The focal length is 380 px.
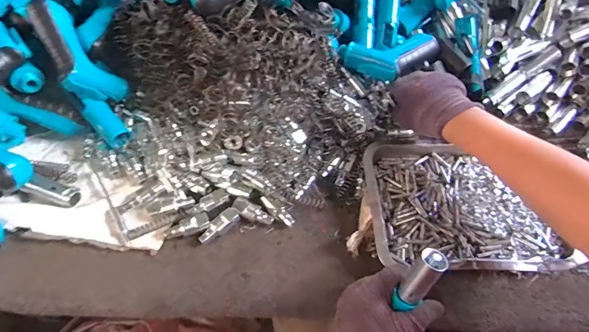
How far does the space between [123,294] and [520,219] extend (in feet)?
1.613

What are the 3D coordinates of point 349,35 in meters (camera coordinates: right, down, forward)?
(0.080, -0.188, 0.555)

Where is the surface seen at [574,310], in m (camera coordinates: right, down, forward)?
(0.337, 0.173, 0.444)

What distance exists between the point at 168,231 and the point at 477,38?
52.5cm

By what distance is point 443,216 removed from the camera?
0.473 m

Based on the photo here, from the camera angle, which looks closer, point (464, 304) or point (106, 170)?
point (464, 304)

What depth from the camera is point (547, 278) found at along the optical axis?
18.06 inches

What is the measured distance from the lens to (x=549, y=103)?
1.927 feet

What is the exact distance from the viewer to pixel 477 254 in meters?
0.460

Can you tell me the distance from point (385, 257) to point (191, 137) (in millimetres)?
292

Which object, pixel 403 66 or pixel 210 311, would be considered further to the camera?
pixel 403 66

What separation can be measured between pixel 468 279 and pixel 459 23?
38.3 cm

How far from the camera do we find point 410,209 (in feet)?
1.554

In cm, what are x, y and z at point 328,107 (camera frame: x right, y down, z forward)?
(4.6, -7.7, 50.8)

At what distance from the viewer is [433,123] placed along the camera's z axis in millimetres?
470

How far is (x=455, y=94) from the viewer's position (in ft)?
1.554

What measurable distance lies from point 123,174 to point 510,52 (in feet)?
1.972

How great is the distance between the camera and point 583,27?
0.609m

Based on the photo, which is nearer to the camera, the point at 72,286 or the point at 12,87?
the point at 72,286

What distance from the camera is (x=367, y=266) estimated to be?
0.468 metres

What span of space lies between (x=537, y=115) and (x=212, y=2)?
1.651ft
